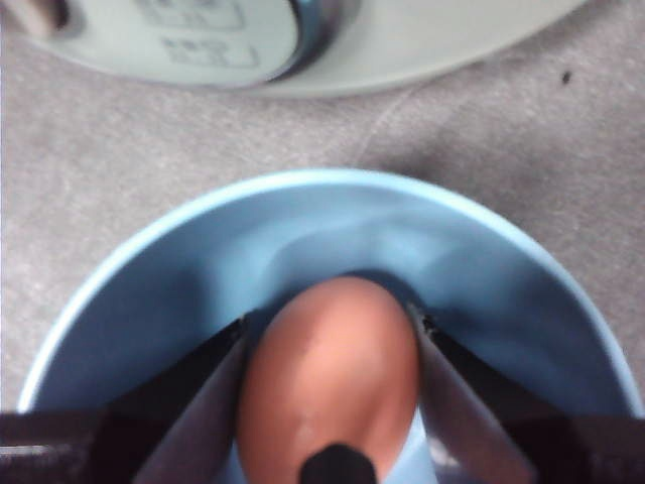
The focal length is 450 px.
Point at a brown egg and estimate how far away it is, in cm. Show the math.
Pixel: (333, 377)
Edge pixels: (245, 380), (417, 380)
Span in pixels = 417 − 245 = 172 px
Actual span ≈ 4.2 cm
Depth = focal length × actual span / span in pixels = 450 × 4.2 / 172 = 11.0 cm
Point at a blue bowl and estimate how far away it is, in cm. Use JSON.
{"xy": [258, 239], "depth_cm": 11.8}
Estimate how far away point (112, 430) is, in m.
0.061
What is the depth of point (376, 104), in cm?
14.9
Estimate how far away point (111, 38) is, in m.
0.084
